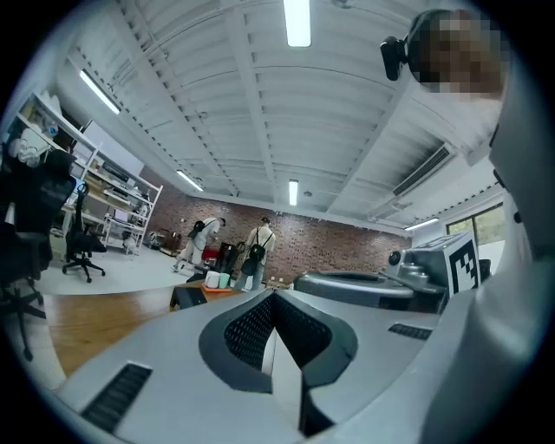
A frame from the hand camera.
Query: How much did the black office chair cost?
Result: Can't tell from the photo
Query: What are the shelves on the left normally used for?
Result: Storing things
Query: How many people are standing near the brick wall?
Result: There are two people near the brick wall.
Query: Which is closer: the point at (212, 175), the point at (185, 139)?
Result: The point at (185, 139).
Query: Please tell me the depth of the point at (352, 227) as seen from the camera.
Result: About 3.71 metres.
Query: The spot @ (188, 297) vs the point at (393, 187): is the first one nearer the camera?
Result: Yes.
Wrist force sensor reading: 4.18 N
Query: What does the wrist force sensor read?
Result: 4.18 N
Query: Please verify whether the lens is less than 4 metres from the point at (240, 159).
Result: Yes.
